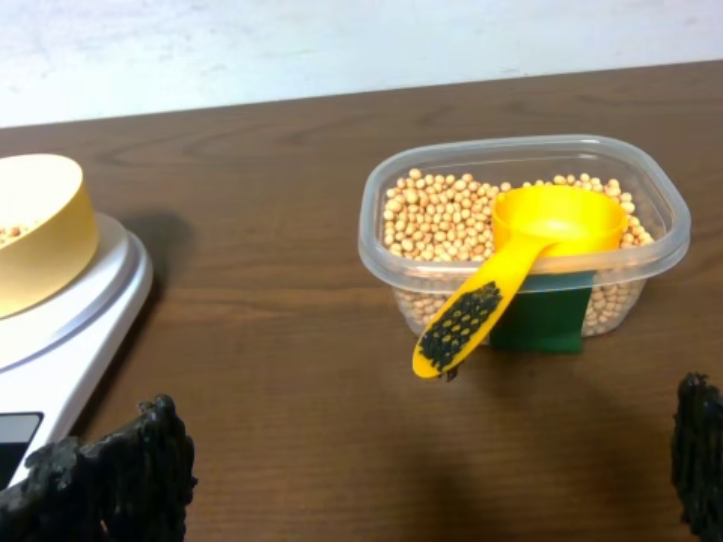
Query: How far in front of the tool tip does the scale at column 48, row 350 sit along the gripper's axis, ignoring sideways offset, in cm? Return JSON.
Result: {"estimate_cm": 14.8}
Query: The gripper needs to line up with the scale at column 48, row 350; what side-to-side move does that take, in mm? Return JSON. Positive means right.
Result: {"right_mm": -202}
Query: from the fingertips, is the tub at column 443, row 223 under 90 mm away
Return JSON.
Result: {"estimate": false}
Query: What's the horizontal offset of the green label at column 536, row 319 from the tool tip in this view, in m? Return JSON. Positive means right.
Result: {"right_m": 0.058}
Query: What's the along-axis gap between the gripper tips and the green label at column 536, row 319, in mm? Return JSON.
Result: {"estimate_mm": 141}
